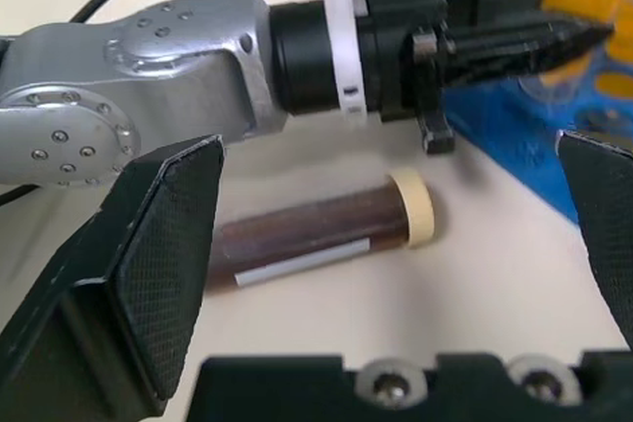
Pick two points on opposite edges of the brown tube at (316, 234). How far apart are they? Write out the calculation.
Real span: about 2.5 cm
Edge pixels: (309, 204), (323, 264)
Span in pixels = sqrt((323 - 309)^2 + (264 - 204)^2) = 62 px
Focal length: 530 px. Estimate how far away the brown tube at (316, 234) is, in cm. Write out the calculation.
Depth = focal length * real span / span in pixels = 530 * 2.5 / 62 = 21.4 cm
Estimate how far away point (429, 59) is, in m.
0.197
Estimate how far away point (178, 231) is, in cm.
8.0
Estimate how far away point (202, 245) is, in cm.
9.0
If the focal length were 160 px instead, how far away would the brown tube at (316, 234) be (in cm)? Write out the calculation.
Depth = focal length * real span / span in pixels = 160 * 2.5 / 62 = 6.5 cm
